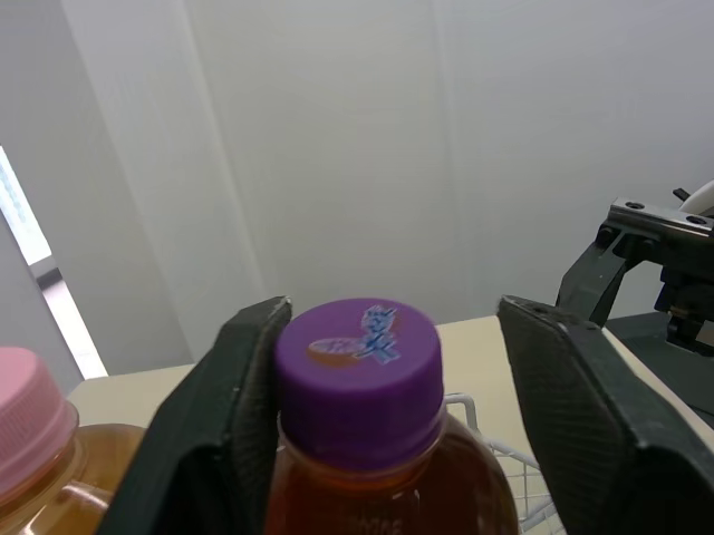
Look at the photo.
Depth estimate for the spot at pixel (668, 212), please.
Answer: 6.3 in
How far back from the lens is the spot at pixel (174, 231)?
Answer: 32.3 in
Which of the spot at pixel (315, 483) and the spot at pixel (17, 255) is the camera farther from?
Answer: the spot at pixel (17, 255)
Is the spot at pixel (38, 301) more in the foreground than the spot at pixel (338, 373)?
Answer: no
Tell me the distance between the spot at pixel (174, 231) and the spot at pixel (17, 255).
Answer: 10.1 in
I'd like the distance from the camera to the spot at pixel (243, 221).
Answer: 41.5 in
